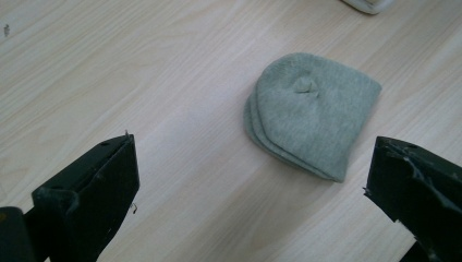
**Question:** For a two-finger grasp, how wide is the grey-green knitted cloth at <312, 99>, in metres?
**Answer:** 0.076 m.

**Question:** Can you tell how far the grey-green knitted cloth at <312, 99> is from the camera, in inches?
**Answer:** 6.6 in.

